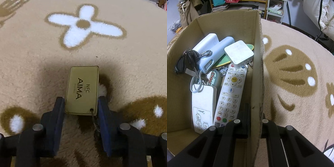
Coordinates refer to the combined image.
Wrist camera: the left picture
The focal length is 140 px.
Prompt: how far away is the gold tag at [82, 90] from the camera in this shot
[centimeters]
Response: ~12.4 centimeters

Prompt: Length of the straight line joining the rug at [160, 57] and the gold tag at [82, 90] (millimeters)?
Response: ~123 millimeters

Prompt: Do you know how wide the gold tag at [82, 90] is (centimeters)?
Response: ~2.9 centimeters

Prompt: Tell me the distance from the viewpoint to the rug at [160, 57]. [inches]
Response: ~6.7 inches

